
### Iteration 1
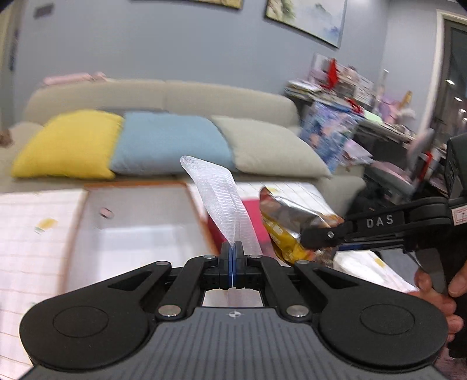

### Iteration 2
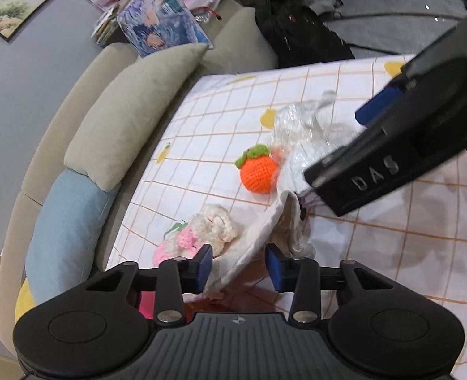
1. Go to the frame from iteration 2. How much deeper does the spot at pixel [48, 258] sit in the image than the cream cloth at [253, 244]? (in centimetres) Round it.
I'd say 28cm.
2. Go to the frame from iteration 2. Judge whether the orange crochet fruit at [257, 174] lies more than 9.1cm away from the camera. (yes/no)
Yes.
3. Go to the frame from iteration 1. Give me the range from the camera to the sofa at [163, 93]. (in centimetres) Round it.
Depth: 117cm.
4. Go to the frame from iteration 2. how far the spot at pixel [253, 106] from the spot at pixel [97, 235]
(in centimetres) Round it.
It comes to 42cm.
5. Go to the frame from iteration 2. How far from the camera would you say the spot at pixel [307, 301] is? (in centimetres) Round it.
It's roughly 7cm from the lens.
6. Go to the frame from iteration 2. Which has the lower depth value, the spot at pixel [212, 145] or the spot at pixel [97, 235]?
The spot at pixel [212, 145] is closest.
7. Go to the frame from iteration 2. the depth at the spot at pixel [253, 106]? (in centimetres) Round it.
Close to 33cm.
